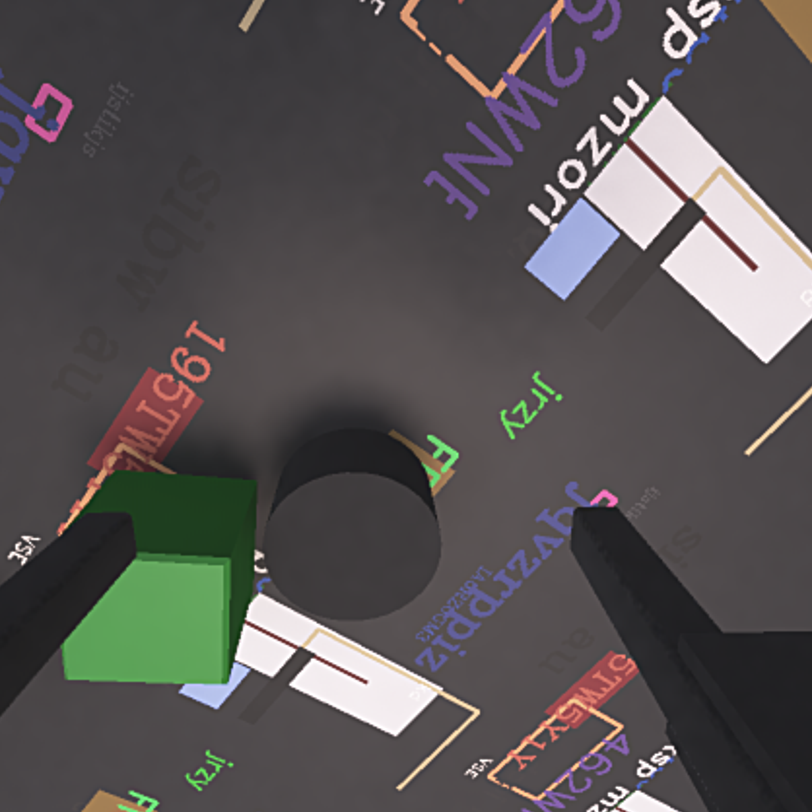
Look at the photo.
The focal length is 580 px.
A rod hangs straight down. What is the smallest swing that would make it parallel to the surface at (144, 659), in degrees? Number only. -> 90
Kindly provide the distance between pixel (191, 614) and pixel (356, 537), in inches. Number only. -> 1.9
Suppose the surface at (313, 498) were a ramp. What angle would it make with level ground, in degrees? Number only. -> 0
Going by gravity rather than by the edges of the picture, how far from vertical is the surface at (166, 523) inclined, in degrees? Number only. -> 0
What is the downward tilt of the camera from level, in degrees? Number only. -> 68
